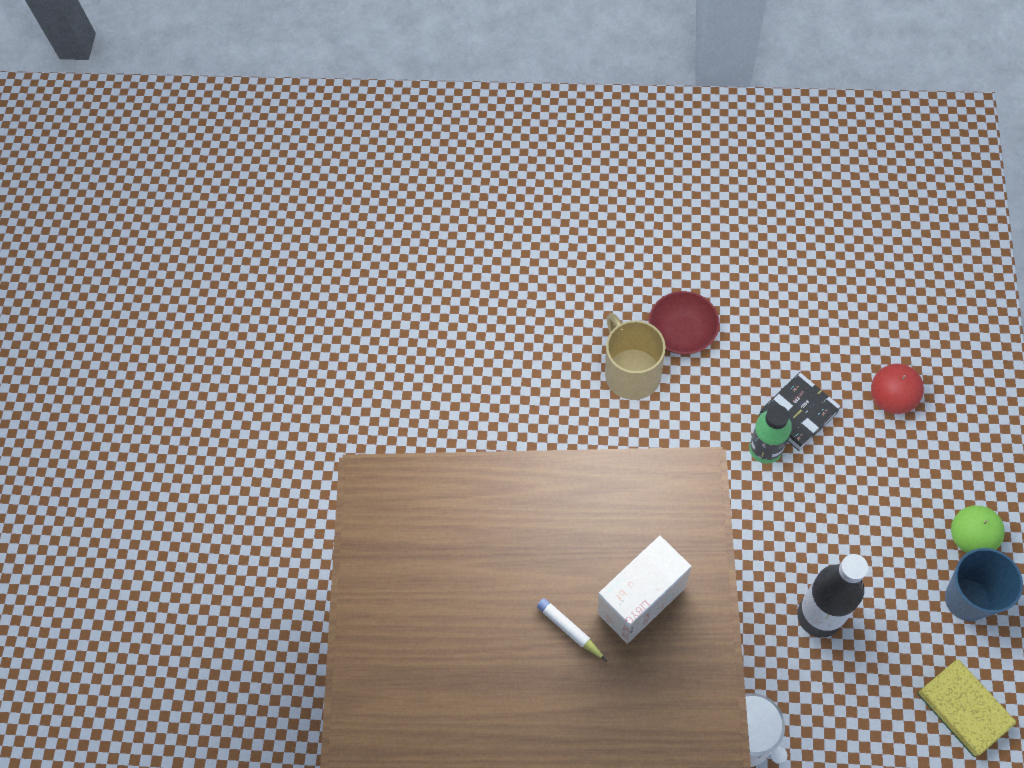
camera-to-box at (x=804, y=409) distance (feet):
6
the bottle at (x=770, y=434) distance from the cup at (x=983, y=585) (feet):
1
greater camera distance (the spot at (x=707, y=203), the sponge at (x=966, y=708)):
spot at (x=707, y=203)
